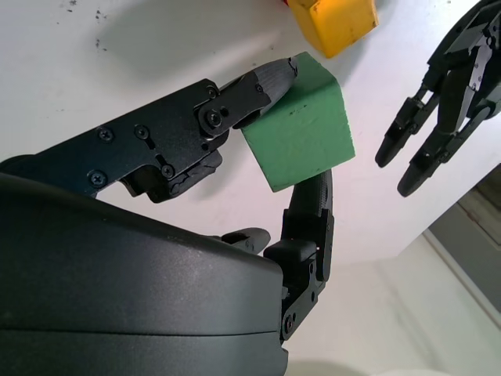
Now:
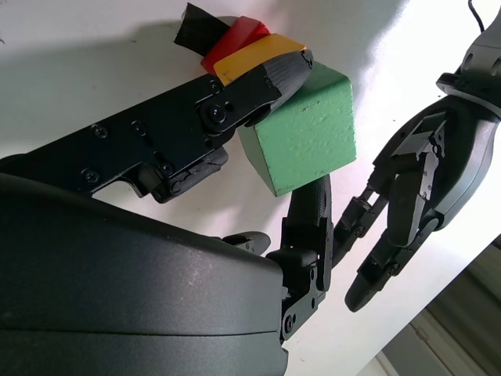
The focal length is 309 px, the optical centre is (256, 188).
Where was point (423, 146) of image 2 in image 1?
[477, 39]
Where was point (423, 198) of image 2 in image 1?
[472, 89]
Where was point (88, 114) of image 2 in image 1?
[175, 52]
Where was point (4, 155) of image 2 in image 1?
[120, 96]
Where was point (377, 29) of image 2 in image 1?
out of view
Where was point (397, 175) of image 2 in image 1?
[449, 71]
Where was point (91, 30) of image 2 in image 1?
out of view
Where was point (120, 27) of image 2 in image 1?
out of view
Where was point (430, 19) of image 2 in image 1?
out of view
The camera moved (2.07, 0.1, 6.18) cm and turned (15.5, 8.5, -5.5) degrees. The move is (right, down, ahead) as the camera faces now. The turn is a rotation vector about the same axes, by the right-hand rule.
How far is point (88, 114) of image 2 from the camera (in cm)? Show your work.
Match in image 1: (175, 52)
Lens distortion: small
With the camera's turn undone = (175, 52) rotated by (-15.5, -8.5, 5.5) degrees = (142, 130)
Disparity in x = 142 - 88 = 54 px
Pixels from centre = 142 - 256 = -114 px
Depth = (focal length · move right - pixels from centre · move ahead) / disparity = (309 · 2.07 - (-114) · 6.18) / 54 = (639.63 - (-704.52)) / 54 = 1344.15 / 54 = 24.9 cm
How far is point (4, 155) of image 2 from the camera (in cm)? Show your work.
Match in image 1: (120, 96)
Lens distortion: small
With the camera's turn undone = (120, 96) rotated by (-15.5, -8.5, 5.5) degrees = (76, 164)
Disparity in x = 76 - 4 = 72 px
Pixels from centre = 76 - 256 = -180 px
Depth = (focal length · move right - pixels from centre · move ahead) / disparity = (309 · 2.07 - (-180) · 6.18) / 72 = (639.63 - (-1112.4)) / 72 = 1752.03 / 72 = 24.3 cm
